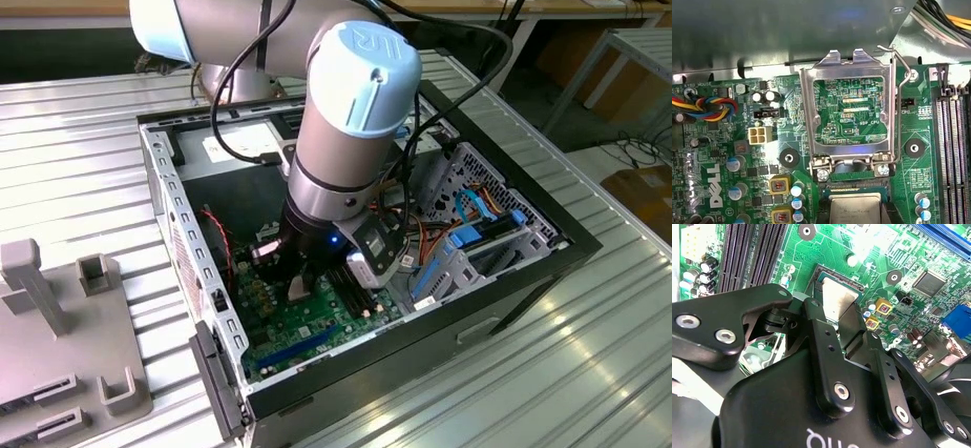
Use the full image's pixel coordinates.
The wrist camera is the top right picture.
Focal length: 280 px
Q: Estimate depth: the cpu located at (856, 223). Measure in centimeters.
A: 16.0 cm.
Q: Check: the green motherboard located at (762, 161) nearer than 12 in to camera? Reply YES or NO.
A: YES.
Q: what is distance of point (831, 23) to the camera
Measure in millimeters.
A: 113 mm.
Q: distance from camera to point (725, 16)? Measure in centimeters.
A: 9.9 cm.
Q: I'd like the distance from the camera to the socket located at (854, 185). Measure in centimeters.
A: 16.5 cm.
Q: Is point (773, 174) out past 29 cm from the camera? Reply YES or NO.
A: NO.
